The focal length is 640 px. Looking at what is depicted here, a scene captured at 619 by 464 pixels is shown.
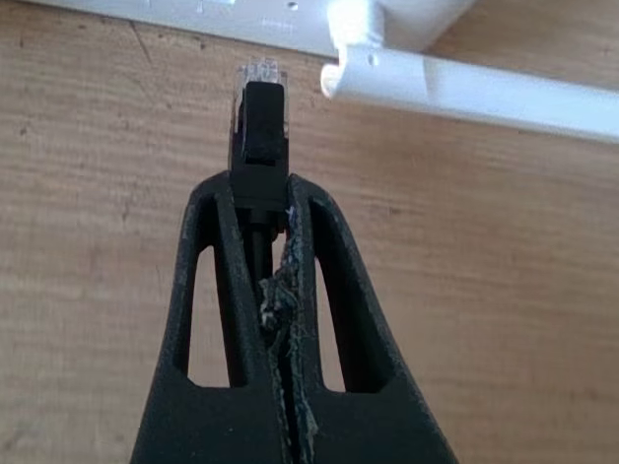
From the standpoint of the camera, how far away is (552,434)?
0.19m

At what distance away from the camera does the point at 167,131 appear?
16.7 centimetres

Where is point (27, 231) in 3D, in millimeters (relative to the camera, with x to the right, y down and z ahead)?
(-68, 0, 145)

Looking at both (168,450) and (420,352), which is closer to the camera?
(168,450)

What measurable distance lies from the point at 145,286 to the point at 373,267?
63 millimetres

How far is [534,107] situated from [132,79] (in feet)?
0.36

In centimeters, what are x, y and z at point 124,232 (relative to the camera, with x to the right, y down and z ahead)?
(-4.6, 0.0, 15.4)

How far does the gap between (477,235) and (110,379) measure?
0.11m

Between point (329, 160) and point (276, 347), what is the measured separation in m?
0.10

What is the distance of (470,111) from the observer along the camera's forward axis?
0.18 m

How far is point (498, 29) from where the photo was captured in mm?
224

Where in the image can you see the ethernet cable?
[259, 131]

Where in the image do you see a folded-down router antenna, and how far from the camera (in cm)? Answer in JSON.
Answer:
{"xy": [558, 112], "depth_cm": 18.7}

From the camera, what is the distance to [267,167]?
119 mm

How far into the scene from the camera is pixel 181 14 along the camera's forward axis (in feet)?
0.56

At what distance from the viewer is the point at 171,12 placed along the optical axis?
16.9 centimetres

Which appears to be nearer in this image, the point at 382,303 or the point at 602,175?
the point at 382,303

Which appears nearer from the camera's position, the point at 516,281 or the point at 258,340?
the point at 258,340

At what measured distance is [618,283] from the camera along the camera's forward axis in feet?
0.69
